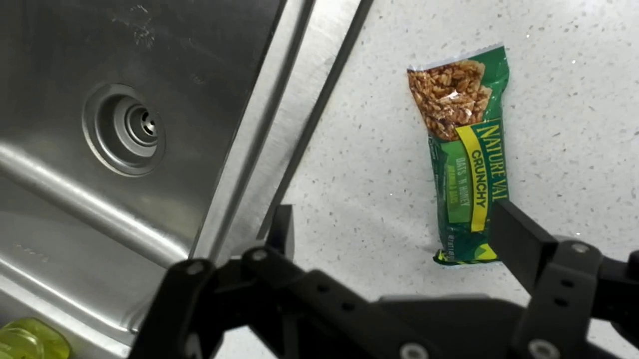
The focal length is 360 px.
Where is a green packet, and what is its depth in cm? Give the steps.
Pixel: (458, 88)
Edges: (456, 58), (485, 262)
Size in pixels = √((485 − 456)² + (262 − 58)²) = 206 px
Real size ≈ 12.6 cm
Depth = focal length × real size / size in pixels = 360 × 12.6 / 206 = 22.0 cm
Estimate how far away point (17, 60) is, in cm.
44.4
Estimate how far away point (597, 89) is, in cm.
20.2
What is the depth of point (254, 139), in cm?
26.3
